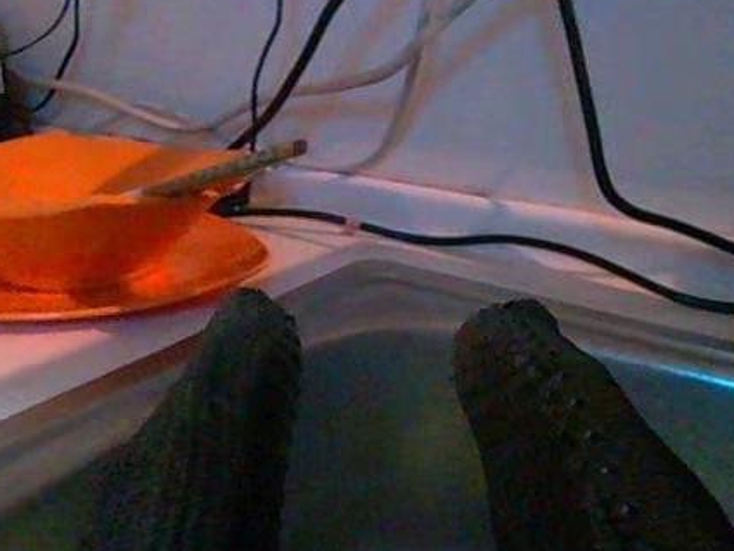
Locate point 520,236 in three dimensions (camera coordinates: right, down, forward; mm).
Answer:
(95, -24, 437)

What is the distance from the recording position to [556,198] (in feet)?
1.416

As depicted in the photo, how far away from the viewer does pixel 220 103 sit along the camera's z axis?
521 millimetres

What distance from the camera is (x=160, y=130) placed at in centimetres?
55.7

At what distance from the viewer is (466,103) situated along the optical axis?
43.6cm

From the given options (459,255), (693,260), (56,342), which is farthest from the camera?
(459,255)

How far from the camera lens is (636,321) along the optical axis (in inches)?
14.10

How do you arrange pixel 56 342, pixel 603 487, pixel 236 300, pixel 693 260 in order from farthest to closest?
pixel 693 260
pixel 56 342
pixel 236 300
pixel 603 487

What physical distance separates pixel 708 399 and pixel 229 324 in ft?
0.956

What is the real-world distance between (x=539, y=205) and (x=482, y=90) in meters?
0.079

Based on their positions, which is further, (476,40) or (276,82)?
(276,82)

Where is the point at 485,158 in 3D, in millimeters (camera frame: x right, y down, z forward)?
(75, -74, 445)

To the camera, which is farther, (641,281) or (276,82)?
(276,82)

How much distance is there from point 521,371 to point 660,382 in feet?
0.895

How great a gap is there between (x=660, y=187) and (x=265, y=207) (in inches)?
10.64

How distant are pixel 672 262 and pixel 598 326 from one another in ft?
0.235

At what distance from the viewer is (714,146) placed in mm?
371

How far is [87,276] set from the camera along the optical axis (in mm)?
342

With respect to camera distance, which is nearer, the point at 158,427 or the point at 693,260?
the point at 158,427

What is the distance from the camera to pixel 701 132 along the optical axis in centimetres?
37.1

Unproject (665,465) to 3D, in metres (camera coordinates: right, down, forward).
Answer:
(0.028, 0.018, 0.066)

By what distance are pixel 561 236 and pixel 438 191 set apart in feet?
0.286

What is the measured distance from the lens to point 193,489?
62mm
